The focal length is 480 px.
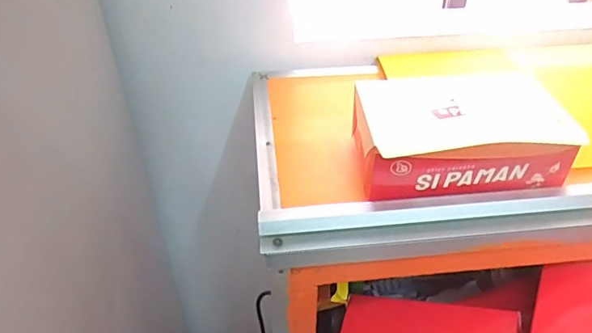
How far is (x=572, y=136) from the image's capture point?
0.384 meters

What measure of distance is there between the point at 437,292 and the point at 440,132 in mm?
340

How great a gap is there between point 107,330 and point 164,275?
12.5cm

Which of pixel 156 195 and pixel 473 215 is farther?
pixel 156 195

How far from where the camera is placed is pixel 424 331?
47.8 cm

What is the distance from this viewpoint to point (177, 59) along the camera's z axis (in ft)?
2.153

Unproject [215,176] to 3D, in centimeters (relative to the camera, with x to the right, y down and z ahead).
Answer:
(-12.6, 1.6, 75.8)

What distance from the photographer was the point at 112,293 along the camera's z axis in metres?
0.783

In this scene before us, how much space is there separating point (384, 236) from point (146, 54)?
1.308ft

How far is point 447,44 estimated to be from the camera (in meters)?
0.632

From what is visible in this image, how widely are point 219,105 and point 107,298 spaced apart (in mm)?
359

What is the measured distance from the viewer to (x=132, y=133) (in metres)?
0.669

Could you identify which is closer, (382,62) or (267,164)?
(267,164)

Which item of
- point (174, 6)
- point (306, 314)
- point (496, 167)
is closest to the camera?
point (496, 167)

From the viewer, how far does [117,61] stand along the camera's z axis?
600 millimetres

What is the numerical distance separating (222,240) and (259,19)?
40.3 cm

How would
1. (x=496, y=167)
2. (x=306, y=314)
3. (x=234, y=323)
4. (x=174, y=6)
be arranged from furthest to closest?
(x=234, y=323) > (x=174, y=6) > (x=306, y=314) > (x=496, y=167)

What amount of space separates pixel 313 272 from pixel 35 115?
0.327 m

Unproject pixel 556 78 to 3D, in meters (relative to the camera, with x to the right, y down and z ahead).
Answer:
(0.316, -0.106, 0.578)

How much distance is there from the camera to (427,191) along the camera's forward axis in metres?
0.417

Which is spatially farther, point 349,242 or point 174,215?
point 174,215

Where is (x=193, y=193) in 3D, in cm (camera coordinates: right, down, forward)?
(-16.6, 4.4, 79.0)

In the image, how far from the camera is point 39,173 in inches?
21.78
